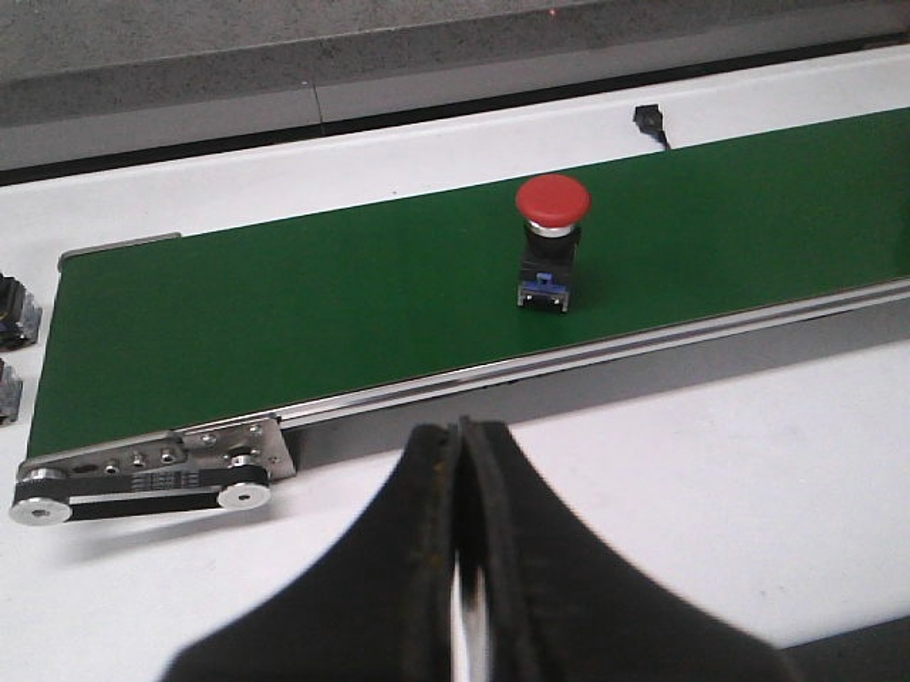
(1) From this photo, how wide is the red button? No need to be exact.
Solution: 4 cm
